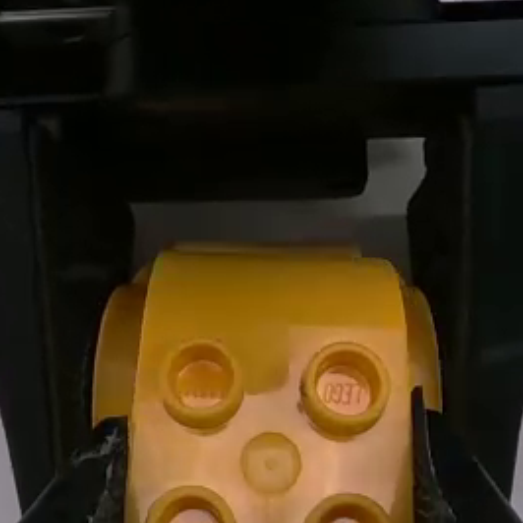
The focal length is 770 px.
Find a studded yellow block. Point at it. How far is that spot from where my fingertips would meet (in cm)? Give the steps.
Where the fingertips would meet: pixel (246, 465), depth ≈ 9.5 cm
Studded yellow block: pixel (262, 370), depth ≈ 9.1 cm
Ahead = object depth − fingertip depth = 9.1 − 9.5 = -0.4 cm
Right of the fingertips ≈ 0.2 cm
Down from the fingertips ≈ -1.3 cm
Distance = √(ahead² + right² + down²) = √((-0.4)² + 0.2² + (-1.3)²) = 1.4 cm
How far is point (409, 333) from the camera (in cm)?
10.2
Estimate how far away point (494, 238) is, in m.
0.101
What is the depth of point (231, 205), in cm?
17.8
